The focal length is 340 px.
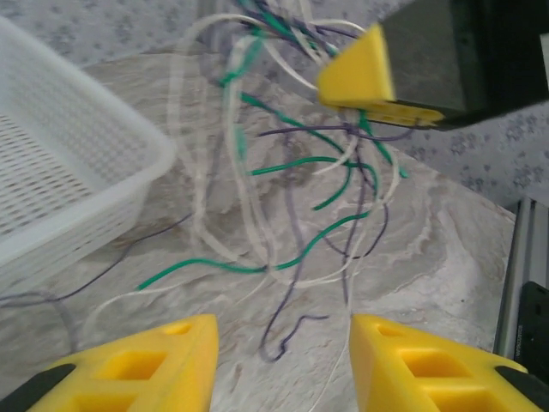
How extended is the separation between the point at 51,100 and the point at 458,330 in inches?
20.45

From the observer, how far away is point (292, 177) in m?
0.48

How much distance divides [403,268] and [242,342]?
215mm

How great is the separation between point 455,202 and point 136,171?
17.91 inches

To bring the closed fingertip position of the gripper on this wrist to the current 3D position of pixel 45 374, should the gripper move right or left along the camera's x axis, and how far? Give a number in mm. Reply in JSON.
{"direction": "left", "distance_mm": 45}

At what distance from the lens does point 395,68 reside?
0.15 metres

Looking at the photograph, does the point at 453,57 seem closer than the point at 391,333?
No

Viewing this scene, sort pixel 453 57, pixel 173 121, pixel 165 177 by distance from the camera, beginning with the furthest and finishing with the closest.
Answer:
pixel 173 121
pixel 165 177
pixel 453 57

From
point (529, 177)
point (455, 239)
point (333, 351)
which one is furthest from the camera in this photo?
point (529, 177)

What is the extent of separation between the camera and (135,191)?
10.43 inches

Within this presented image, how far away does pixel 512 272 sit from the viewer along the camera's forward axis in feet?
1.44

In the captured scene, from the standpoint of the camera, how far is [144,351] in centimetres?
7.2

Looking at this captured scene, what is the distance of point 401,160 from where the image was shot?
1.870ft

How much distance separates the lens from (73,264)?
0.32 metres

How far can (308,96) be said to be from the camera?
685 millimetres

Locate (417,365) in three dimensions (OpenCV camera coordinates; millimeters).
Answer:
(30, 34, 72)

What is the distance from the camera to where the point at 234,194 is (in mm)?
428

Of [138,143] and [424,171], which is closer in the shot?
[138,143]

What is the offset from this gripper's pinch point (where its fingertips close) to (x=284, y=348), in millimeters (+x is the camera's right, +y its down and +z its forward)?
(4, 94, 213)

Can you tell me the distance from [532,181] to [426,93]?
545 mm

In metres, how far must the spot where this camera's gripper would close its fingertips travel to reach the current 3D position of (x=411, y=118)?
0.13

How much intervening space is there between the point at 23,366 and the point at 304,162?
391 mm

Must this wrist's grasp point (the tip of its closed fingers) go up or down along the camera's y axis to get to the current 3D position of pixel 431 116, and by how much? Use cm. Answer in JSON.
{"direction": "up", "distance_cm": 7.9}

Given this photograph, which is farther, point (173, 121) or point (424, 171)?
point (424, 171)

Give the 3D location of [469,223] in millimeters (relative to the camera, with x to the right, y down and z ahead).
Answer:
(281, 25, 491)

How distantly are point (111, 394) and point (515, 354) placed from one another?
1.379 ft

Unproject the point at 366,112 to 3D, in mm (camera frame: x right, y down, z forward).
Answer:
(46, -49, 176)
